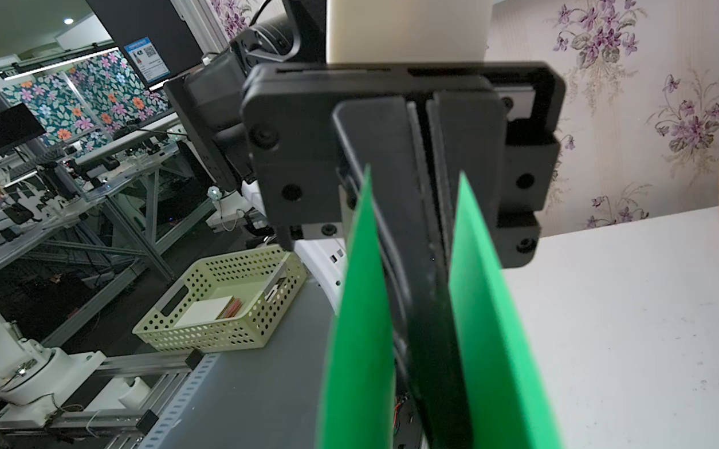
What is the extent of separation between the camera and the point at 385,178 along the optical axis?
88 mm

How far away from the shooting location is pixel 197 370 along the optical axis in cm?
77.9

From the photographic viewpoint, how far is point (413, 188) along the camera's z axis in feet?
0.280

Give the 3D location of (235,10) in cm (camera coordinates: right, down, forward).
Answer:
(-19.5, -32.4, 66.2)

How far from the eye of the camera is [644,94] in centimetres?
53.5

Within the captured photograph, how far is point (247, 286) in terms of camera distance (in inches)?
36.75

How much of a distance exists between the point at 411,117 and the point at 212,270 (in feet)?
3.130

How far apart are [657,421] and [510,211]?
15.27 inches

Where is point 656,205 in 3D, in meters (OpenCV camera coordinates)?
(0.520, -0.031, 0.607)

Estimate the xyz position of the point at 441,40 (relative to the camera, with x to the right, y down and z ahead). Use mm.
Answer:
(26, -53, 116)

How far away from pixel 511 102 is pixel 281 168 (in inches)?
2.91

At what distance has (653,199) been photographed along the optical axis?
1.981 ft

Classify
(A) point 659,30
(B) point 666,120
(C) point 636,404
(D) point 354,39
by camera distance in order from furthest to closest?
(B) point 666,120
(A) point 659,30
(C) point 636,404
(D) point 354,39

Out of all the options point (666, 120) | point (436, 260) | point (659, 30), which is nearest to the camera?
point (436, 260)

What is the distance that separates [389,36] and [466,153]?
4.6cm

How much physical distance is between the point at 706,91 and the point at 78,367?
1.245 m

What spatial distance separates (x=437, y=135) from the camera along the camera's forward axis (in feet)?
0.308

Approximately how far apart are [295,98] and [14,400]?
1.032m

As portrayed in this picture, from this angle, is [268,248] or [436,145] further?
[268,248]

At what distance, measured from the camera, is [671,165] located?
22.39 inches

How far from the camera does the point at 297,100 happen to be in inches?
4.18

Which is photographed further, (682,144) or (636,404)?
(682,144)

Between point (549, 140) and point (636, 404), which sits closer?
point (549, 140)
